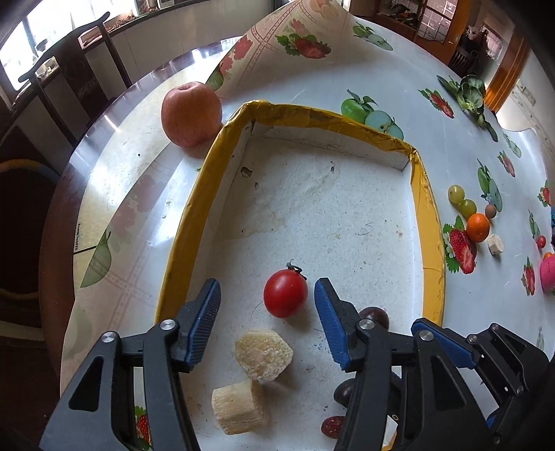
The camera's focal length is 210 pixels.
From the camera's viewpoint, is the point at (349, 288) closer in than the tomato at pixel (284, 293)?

No.

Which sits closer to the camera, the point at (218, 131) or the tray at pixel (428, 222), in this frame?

The tray at pixel (428, 222).

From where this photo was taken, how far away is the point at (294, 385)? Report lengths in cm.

12.6 centimetres.

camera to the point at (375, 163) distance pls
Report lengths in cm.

20.5 centimetres.

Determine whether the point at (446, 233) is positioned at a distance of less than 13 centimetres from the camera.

No.

